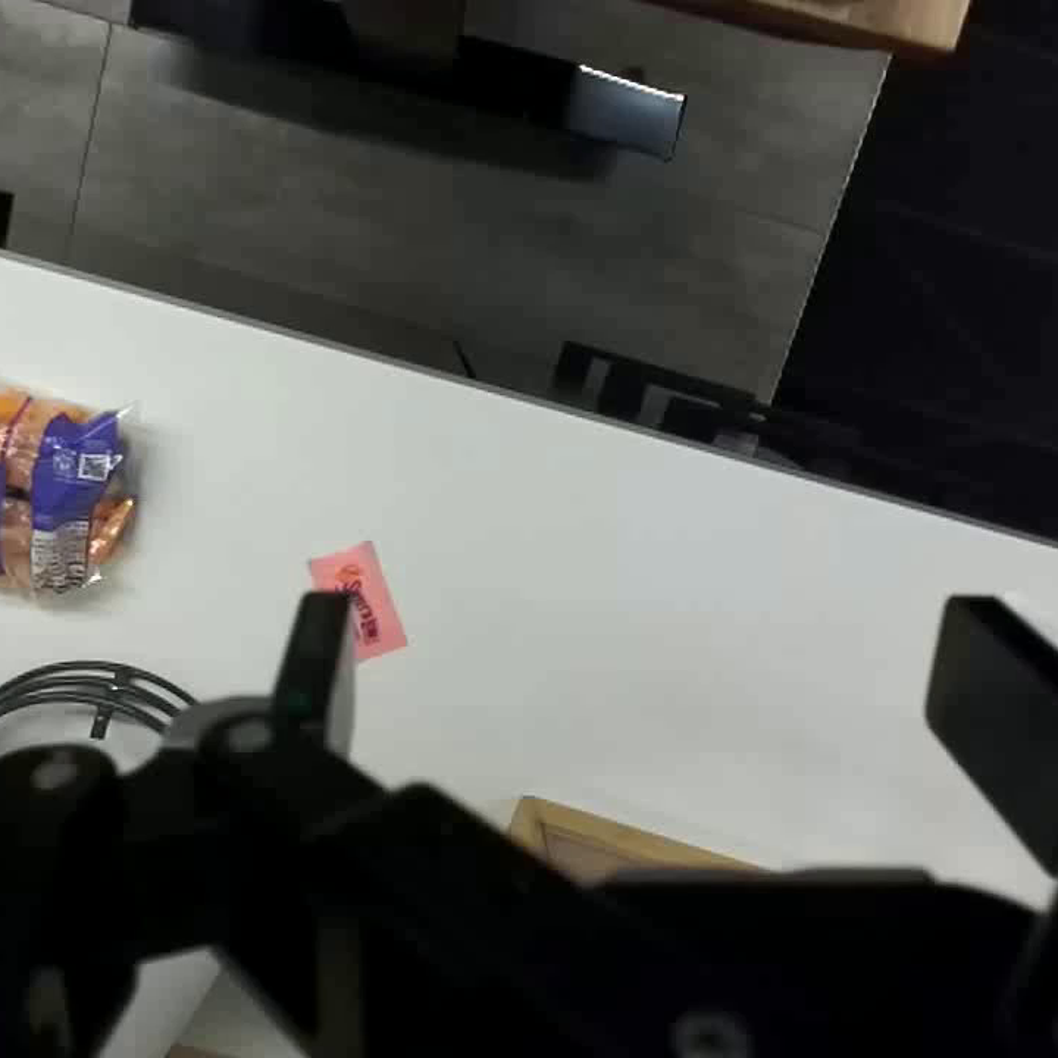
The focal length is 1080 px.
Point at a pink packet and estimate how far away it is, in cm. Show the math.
Location: (347, 570)
Edges: (339, 553), (376, 656)
Apparent span = sqrt((376 - 339)^2 + (656 - 553)^2) = 109 px
Real span ≈ 6.0 cm
Distance from the camera = focal length * real span / apparent span = 1080 * 6.0 / 109 = 59.4 cm
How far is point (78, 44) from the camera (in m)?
1.32
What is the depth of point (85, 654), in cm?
58.3
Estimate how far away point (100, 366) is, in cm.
54.9
